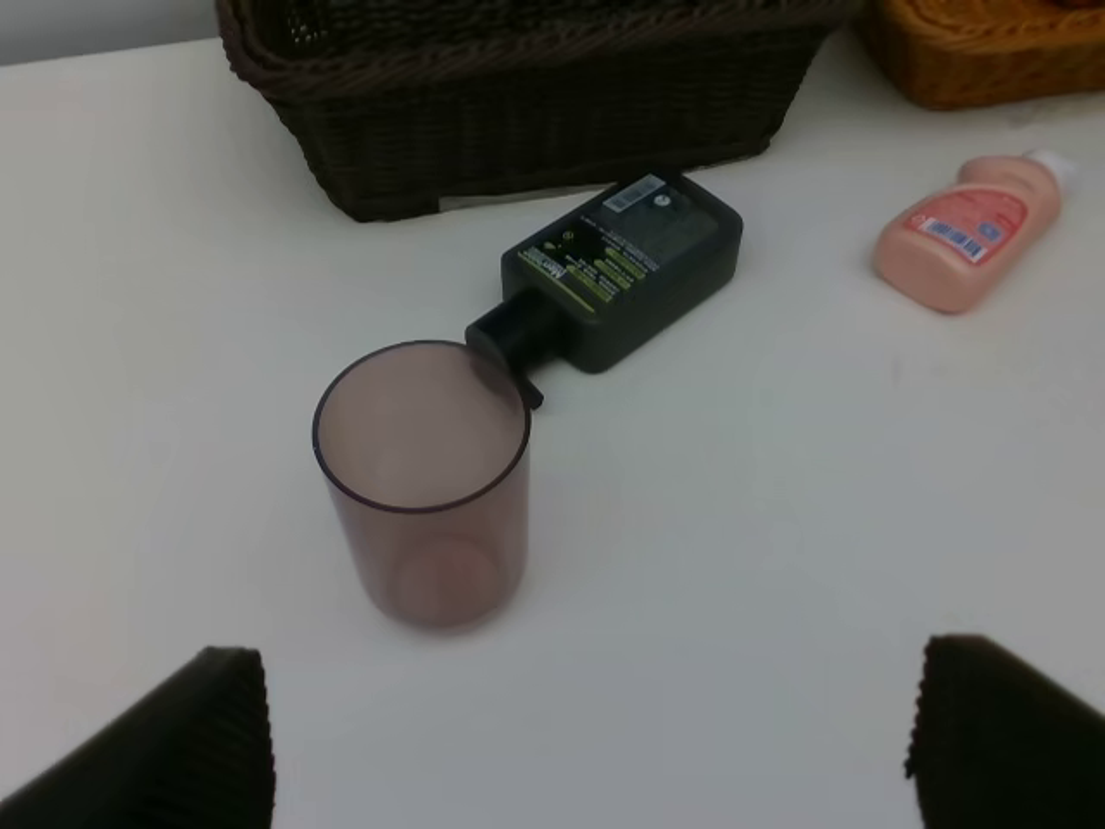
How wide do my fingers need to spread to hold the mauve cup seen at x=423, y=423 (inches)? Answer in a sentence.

A grasp on the mauve cup seen at x=423, y=423 requires a jaw opening of about 2.5 inches.

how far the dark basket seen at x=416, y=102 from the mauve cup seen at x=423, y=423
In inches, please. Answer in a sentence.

In the real scene, the dark basket seen at x=416, y=102 and the mauve cup seen at x=423, y=423 are separated by 6.7 inches, point to point.

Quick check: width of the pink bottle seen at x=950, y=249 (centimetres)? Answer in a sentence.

For the pink bottle seen at x=950, y=249, the width is 4.6 centimetres.

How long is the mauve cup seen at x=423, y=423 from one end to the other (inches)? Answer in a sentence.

A ruler laid along the mauve cup seen at x=423, y=423 would read about 4.1 inches.

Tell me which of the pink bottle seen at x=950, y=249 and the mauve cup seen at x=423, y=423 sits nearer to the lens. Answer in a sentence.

Of the pink bottle seen at x=950, y=249 and the mauve cup seen at x=423, y=423, the lower depth value goes to the mauve cup.

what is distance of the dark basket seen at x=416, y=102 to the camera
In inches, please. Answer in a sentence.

The dark basket seen at x=416, y=102 lies at roughly 18.4 inches from the camera.

